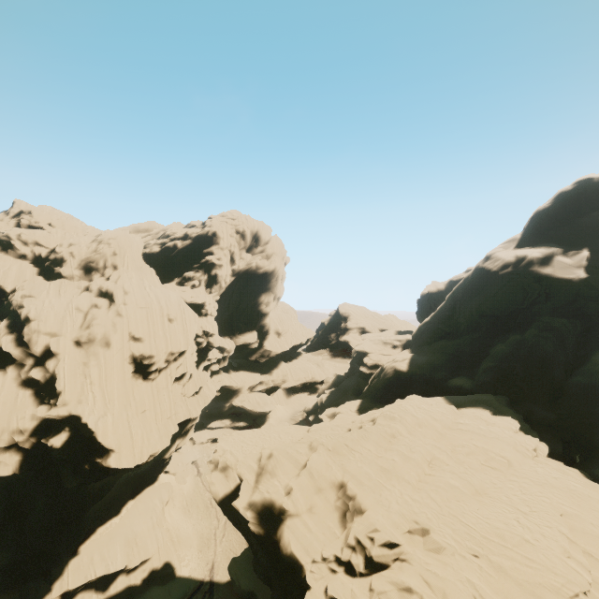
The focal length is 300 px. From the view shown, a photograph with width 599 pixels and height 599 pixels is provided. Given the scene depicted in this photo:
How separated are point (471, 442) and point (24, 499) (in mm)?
44055

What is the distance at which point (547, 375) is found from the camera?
33.9 metres

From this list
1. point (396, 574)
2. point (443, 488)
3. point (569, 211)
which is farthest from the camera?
point (569, 211)

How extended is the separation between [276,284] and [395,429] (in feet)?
178

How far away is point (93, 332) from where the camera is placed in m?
37.9

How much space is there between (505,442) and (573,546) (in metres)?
9.14

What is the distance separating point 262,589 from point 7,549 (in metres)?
25.2

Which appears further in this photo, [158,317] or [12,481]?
[158,317]

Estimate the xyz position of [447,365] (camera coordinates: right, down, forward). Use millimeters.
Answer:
(21670, 9639, 43750)

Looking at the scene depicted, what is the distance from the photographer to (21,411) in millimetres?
31406

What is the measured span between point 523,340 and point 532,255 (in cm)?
1195

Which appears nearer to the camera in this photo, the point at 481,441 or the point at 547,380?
the point at 481,441

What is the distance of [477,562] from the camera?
17344mm

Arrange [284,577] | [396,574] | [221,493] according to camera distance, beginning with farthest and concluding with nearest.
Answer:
[221,493], [284,577], [396,574]

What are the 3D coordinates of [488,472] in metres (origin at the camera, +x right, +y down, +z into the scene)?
(15.47, 14.16, 24.56)

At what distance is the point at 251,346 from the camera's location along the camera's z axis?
78438mm

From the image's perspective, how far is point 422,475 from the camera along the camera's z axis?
24312 mm

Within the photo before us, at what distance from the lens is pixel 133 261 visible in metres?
51.2

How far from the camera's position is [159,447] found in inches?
1382

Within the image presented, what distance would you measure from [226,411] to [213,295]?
89.9 ft

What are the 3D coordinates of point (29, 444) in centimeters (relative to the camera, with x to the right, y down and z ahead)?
(-2698, 1445, 2992)

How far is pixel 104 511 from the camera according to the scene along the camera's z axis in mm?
39844

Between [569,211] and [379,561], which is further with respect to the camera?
[569,211]
